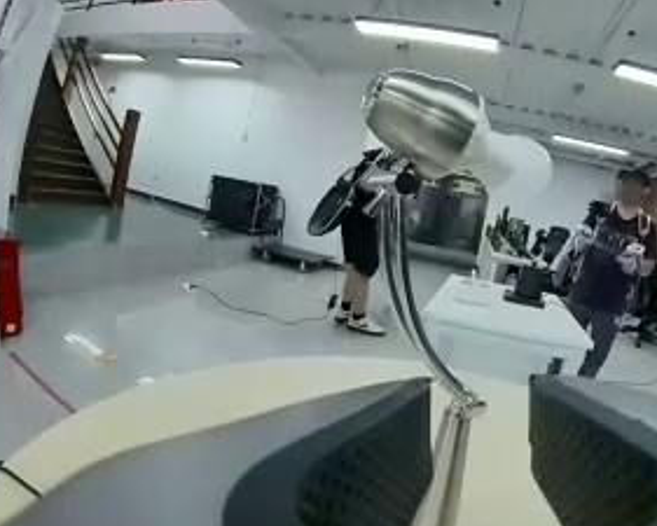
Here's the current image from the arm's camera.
The stem at (447,485) appears at a camera distance of 0.23 m.
By my estimate, the point at (330,136) is 4.64 m from the camera.
The range from the camera to the point at (377,328) is 3.06 m.
